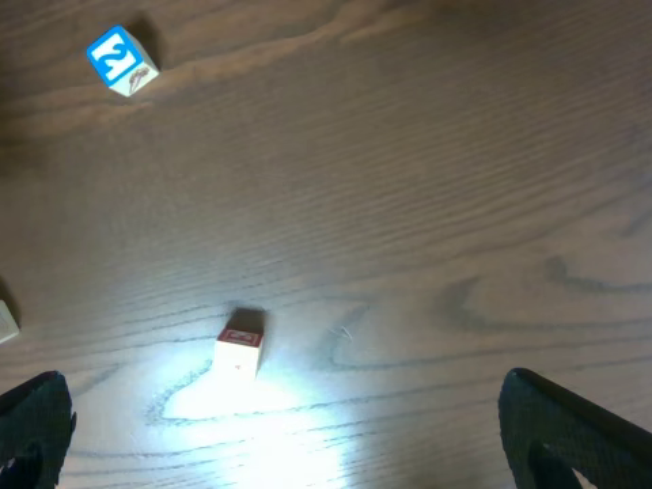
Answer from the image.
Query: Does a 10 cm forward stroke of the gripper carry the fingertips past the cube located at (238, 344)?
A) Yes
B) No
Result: B
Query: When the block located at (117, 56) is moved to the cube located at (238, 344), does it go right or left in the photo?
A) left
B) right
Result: B
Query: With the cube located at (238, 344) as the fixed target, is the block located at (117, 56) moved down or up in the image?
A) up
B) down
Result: B
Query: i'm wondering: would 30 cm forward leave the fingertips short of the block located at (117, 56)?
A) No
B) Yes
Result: A
